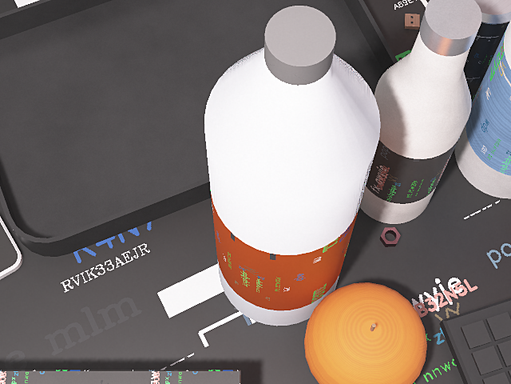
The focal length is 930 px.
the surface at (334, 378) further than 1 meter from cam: No.
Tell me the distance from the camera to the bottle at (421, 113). It's roughly 0.547 meters from the lens.
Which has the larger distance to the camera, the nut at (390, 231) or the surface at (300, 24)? The nut at (390, 231) is deeper.
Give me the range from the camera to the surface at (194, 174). It's about 0.703 meters away.
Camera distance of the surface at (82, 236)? Approximately 0.663 meters.
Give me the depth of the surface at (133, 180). Maybe 0.700 meters.
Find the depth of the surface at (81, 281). Depth: 0.673 meters.
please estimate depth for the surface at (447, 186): The camera is 0.703 meters from the surface at (447, 186).
